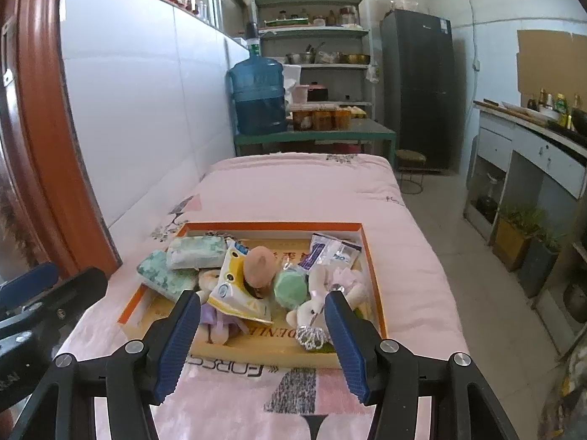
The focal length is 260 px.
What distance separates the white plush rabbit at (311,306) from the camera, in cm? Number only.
23.8
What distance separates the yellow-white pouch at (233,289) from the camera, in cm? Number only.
27.6
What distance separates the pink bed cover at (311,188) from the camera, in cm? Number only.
60.1
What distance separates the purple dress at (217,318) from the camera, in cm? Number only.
26.7
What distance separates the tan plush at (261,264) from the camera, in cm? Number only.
29.1
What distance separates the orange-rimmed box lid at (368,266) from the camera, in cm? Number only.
32.5
